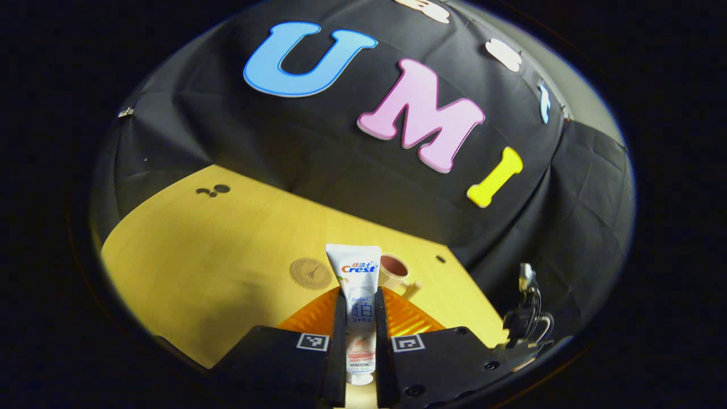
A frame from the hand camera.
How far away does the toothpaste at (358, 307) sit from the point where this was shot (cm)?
10.8 centimeters from the camera.
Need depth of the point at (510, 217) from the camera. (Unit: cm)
The camera is 74.0 centimeters from the point at (510, 217).
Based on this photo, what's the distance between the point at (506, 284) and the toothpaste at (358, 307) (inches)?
I'd say 39.8 inches.
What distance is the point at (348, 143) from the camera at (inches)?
18.9 inches or so.
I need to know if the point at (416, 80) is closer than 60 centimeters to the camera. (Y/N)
Y
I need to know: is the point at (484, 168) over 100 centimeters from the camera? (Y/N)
N
